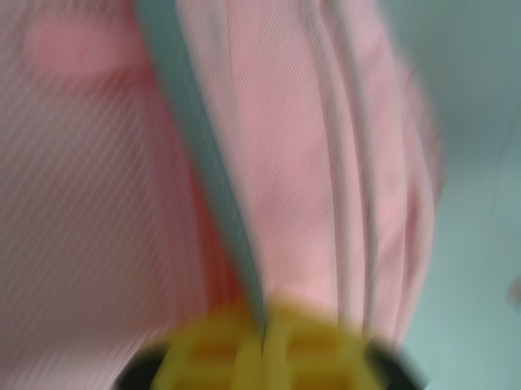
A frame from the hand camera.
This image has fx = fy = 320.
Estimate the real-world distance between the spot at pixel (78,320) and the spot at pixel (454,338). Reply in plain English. Around 33 centimeters.
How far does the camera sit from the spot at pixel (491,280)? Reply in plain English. Roughly 30 centimeters from the viewpoint.
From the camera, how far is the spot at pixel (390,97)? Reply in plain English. 13 centimeters or so.
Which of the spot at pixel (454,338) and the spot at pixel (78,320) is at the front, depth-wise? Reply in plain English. The spot at pixel (78,320), it seems.
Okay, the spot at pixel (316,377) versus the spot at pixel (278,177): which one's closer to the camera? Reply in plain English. The spot at pixel (316,377), it seems.
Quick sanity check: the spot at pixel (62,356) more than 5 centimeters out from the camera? Yes.
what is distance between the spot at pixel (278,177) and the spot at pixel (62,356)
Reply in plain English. Around 7 centimeters, point to point.
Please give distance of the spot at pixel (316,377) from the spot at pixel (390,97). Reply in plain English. roughly 11 centimeters
